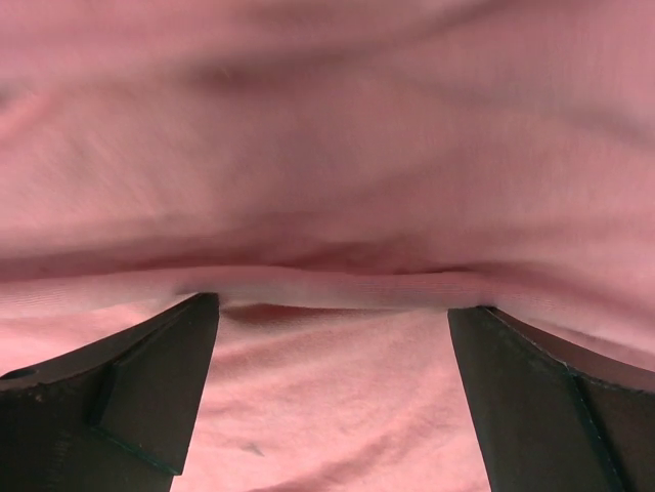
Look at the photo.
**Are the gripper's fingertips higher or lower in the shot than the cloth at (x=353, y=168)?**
lower

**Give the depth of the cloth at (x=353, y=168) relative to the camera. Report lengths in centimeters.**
12.0 cm

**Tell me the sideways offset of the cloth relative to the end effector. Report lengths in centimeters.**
0.7 cm right

